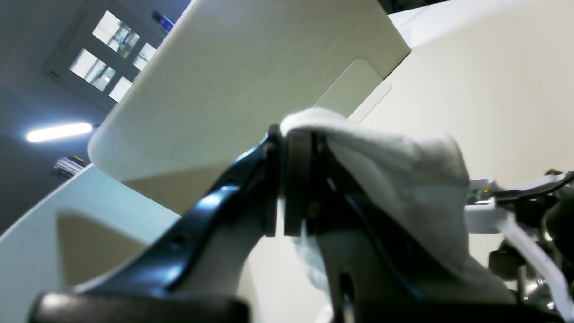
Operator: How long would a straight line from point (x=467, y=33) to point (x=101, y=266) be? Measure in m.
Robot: ~0.888 m
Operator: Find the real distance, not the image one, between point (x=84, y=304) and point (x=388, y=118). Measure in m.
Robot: That's roughly 0.580 m.
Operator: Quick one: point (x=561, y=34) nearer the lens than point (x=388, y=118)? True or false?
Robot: True.
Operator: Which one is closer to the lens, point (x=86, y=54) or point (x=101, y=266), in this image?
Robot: Point (x=101, y=266) is closer to the camera.
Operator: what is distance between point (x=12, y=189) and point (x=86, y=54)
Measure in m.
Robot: That's roughly 1.381 m.
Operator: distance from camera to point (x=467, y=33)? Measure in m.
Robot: Looks like 0.512 m.
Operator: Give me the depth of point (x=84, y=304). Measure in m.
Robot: Looks like 0.040 m.
